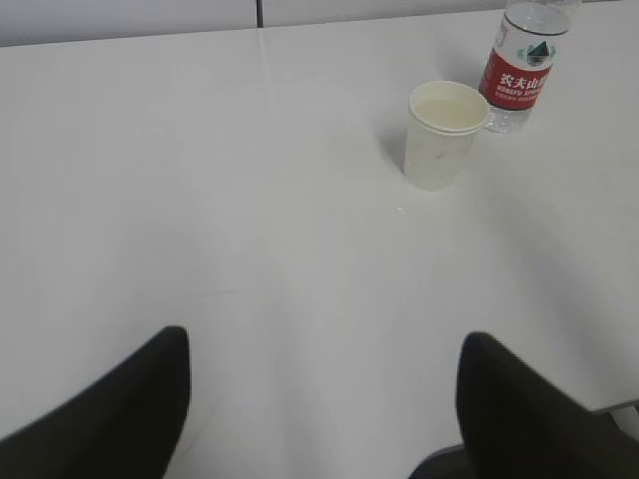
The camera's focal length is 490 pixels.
Q1. Estimate how far the cup sits to the left or right of the gripper tips.
A1. 3.9 inches to the right

Q2. How much farther forward along the approach axis is the cup than the fingertips?
A2. 12.6 inches

